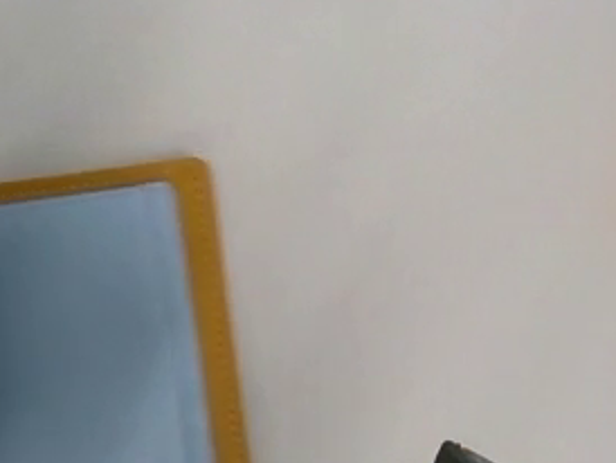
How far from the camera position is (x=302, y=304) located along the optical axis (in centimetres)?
23.7

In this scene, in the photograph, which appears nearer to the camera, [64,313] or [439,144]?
[64,313]

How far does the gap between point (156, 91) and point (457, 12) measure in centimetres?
9.5

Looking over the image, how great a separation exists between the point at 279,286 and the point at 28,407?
7.4 cm

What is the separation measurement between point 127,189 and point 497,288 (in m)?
0.120

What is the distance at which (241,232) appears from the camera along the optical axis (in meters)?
0.228

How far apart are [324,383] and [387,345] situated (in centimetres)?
2.3

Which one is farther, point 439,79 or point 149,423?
point 439,79

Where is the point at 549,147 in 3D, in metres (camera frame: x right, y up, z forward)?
(0.072, 0.024, 0.281)

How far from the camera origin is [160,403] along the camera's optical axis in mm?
213

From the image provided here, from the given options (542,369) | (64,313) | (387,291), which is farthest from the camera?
(542,369)

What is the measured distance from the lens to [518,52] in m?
0.275

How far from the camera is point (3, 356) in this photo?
0.190 meters

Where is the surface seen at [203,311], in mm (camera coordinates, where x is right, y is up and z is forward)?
(-26, -20, 220)

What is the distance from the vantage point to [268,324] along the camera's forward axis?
9.11 inches

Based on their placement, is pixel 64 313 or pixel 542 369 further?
pixel 542 369

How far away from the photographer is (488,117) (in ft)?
0.884

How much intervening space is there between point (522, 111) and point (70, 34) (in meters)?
0.137

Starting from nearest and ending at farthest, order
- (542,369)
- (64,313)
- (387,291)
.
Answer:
(64,313) → (387,291) → (542,369)

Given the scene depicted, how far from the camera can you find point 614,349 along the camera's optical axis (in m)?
0.297

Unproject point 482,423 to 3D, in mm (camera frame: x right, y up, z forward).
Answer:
(52, -58, 269)

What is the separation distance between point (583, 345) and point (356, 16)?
12.7 centimetres

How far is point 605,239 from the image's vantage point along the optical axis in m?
0.294
